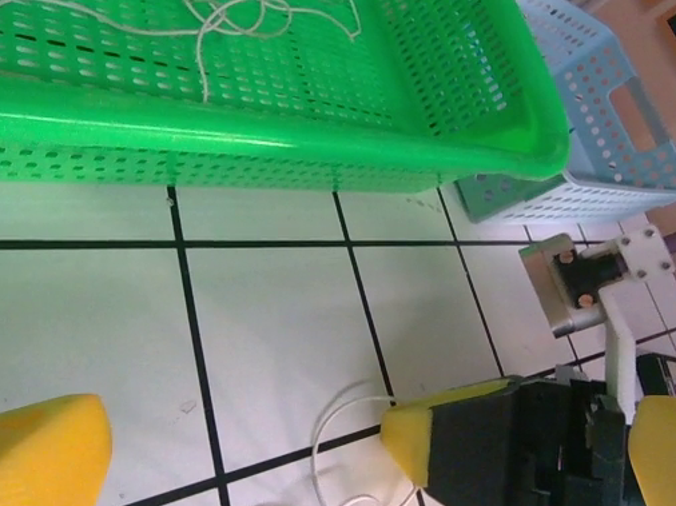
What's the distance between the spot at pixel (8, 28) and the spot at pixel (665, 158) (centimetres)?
approximately 55.8cm

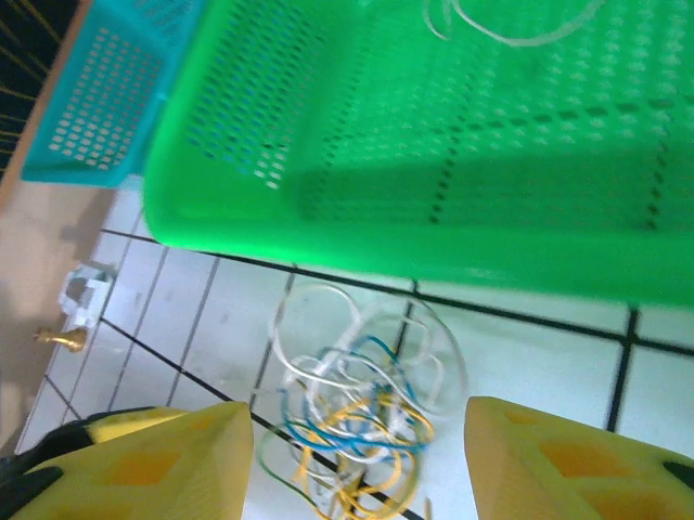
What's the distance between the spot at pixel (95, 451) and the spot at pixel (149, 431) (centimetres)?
approximately 0.9cm

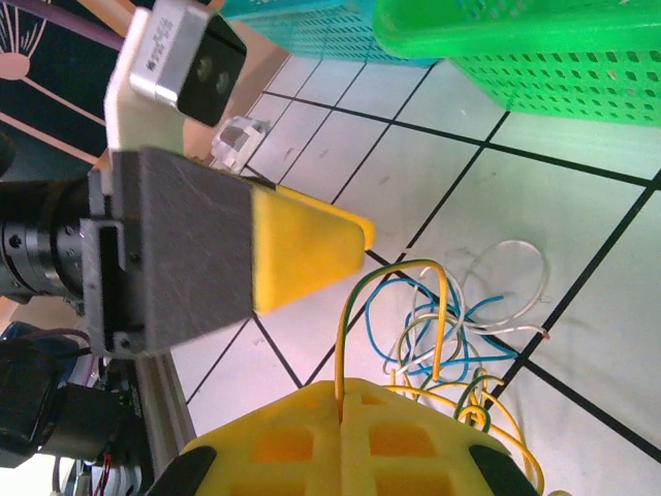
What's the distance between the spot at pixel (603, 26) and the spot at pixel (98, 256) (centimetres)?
approximately 16.4cm

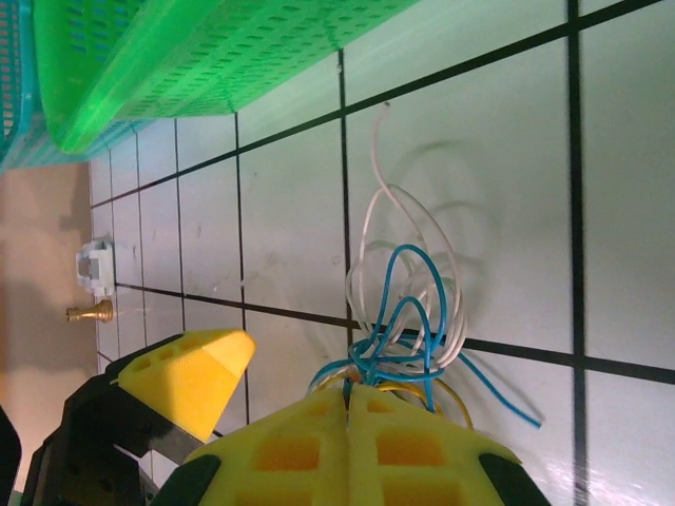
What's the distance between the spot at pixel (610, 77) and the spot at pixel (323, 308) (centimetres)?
approximately 14.9cm

